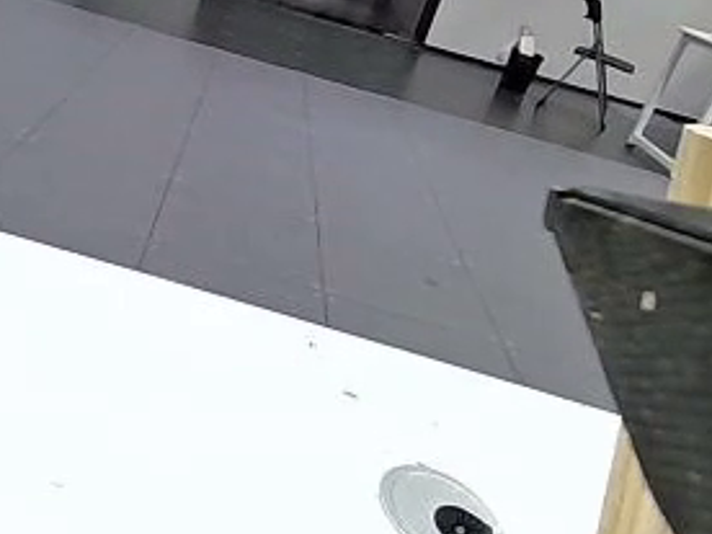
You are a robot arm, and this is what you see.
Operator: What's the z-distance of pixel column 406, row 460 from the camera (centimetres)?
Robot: Estimated at 44.1 cm.
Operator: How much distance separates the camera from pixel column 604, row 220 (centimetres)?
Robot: Its depth is about 9.2 cm.
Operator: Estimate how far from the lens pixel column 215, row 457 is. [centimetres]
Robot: Looks like 38.4 cm.
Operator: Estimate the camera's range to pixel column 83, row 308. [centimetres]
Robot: Pixel column 83, row 308 sits about 44.3 cm away.
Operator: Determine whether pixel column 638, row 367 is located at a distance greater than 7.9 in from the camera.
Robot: No.
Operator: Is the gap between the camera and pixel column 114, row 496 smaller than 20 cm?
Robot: No.
